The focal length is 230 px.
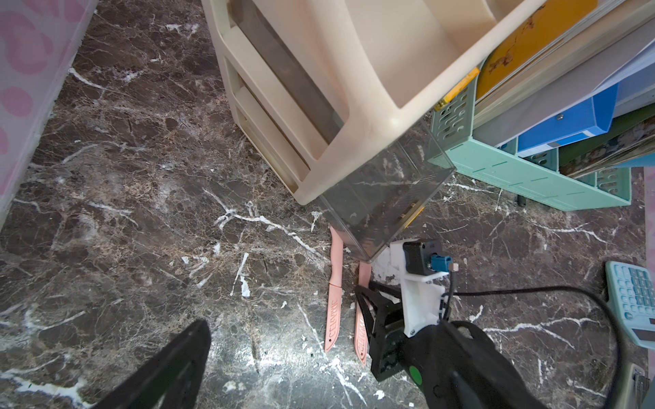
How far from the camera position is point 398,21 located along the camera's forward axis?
0.434 feet

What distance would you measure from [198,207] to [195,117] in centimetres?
12.0

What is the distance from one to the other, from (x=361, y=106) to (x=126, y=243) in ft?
1.090

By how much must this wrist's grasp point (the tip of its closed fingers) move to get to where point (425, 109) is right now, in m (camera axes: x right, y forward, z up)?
(0.048, 0.010, 0.091)

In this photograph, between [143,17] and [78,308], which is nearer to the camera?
[78,308]

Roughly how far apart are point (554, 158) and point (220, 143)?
503mm

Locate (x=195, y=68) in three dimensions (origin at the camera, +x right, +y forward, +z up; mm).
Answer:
(-179, 331, 183)

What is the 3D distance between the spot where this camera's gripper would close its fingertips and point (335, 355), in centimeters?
27.9

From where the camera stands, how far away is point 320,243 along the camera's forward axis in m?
0.342

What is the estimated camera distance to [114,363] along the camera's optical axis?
0.887ft

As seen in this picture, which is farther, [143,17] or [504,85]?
[143,17]

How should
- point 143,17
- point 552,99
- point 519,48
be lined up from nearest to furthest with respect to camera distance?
point 552,99 → point 519,48 → point 143,17

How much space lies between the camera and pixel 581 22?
0.701 ft

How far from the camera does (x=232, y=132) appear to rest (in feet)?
1.088

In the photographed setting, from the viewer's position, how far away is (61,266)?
0.885ft

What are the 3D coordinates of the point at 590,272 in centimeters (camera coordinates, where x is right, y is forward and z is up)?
(54.8, 46.2, -13.1)

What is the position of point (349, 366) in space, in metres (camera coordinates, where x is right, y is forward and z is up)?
(0.043, 0.330, -0.221)

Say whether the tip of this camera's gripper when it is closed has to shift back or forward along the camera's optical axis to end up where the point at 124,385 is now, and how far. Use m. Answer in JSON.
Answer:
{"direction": "back", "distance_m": 0.032}

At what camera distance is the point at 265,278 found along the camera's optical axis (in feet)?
1.045

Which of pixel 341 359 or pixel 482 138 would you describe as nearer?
pixel 341 359

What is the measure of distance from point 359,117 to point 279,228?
0.819 feet

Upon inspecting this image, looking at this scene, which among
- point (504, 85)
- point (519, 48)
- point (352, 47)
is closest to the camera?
point (352, 47)

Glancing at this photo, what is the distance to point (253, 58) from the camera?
175mm

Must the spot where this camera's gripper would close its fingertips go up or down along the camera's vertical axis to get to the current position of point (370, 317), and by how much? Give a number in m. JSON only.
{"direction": "down", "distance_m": 0.081}

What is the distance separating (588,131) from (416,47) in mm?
299

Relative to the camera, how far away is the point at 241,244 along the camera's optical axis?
31.7 cm

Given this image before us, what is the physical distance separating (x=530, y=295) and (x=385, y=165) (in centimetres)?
35.5
